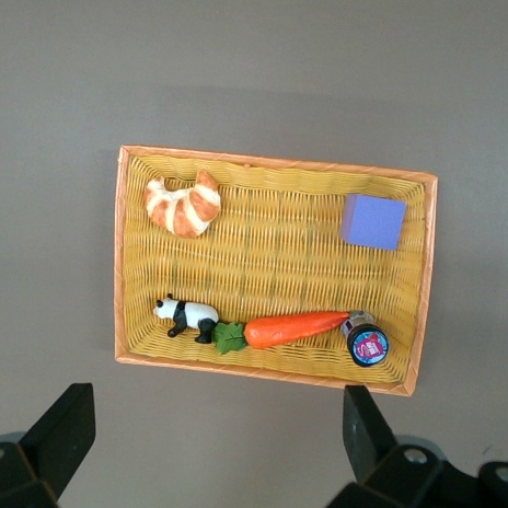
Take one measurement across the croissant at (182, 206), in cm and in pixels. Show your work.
True size ~ 9.5 cm
Edge pixels: (148, 212), (219, 200)
Apparent size = sqrt((219 - 148)**2 + (212 - 200)**2) = 72 px
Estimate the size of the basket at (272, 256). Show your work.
True size ~ 39.8 cm
Edge pixels: (115, 255), (429, 284)
Apparent size = sqrt((429 - 115)**2 + (284 - 255)**2) = 315 px
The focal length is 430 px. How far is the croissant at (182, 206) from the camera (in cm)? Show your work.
Depth = focal length * true size / apparent size = 430 * 9.5 / 72 = 56.7 cm
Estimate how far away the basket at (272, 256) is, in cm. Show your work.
Depth = focal length * true size / apparent size = 430 * 39.8 / 315 = 54.3 cm
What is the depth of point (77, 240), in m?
0.614
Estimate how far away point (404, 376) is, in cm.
54.5
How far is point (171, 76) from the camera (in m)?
0.579
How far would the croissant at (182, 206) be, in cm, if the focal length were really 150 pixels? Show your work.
Depth = focal length * true size / apparent size = 150 * 9.5 / 72 = 19.8 cm
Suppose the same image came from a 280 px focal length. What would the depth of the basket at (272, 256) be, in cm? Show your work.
Depth = focal length * true size / apparent size = 280 * 39.8 / 315 = 35.4 cm
